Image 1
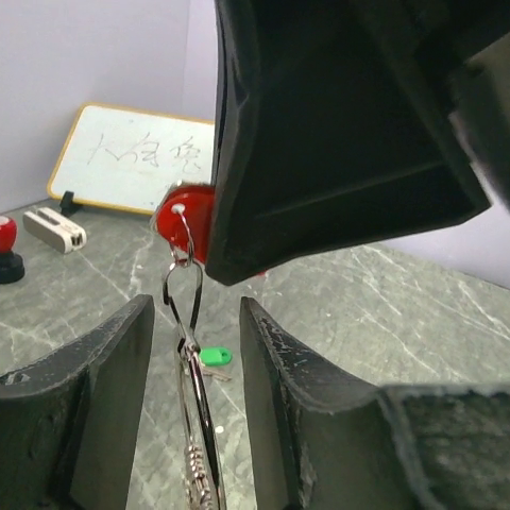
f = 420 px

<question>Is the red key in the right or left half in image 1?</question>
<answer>left</answer>
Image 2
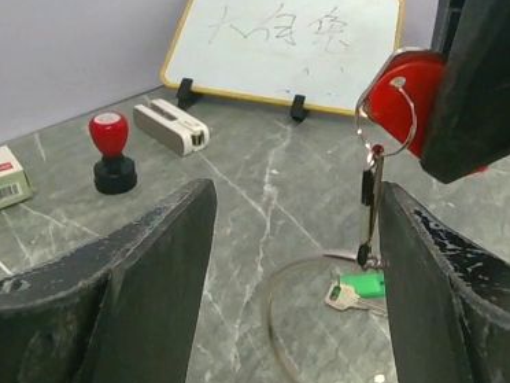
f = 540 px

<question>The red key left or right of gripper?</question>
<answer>right</answer>
